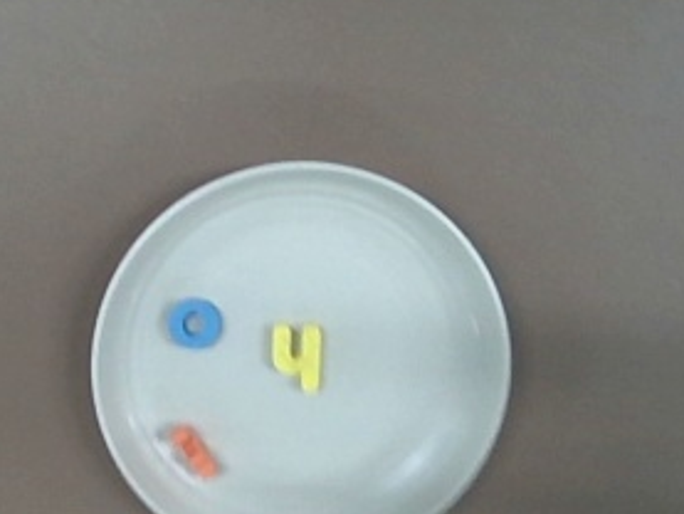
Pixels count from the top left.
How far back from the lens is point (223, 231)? 0.456 m
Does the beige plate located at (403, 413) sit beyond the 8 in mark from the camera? yes
